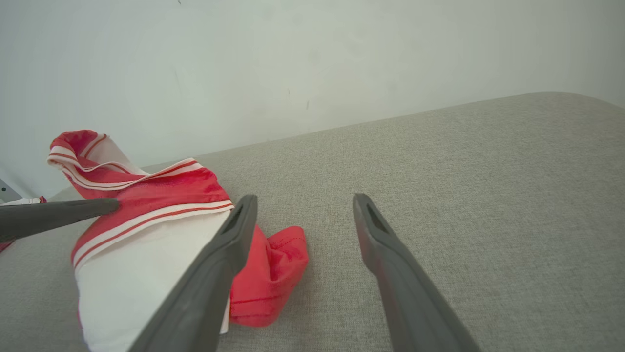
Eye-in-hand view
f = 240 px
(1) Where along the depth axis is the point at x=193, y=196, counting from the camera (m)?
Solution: 0.225 metres
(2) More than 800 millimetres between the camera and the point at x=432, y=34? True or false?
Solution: false
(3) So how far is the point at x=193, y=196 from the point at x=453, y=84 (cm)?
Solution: 49.7 centimetres
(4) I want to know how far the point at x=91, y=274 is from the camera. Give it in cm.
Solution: 15.4 centimetres
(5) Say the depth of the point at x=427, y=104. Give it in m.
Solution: 0.492 metres
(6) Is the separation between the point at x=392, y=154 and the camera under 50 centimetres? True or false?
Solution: true
